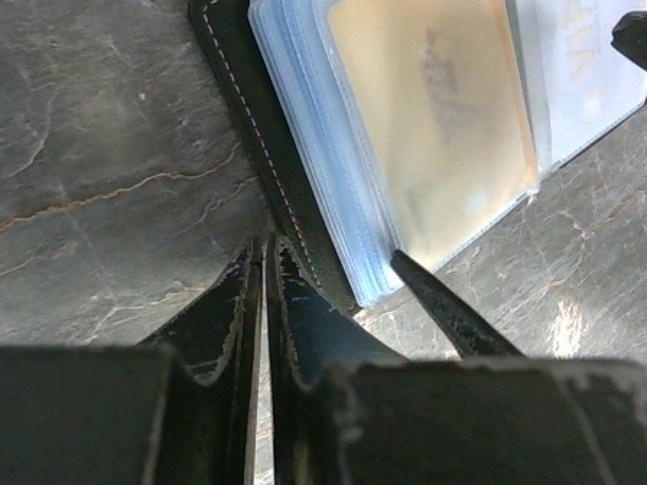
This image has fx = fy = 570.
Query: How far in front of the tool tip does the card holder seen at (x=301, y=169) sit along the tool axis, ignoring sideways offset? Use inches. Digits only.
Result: 0.5
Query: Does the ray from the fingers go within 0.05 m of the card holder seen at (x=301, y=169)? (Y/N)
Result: Y
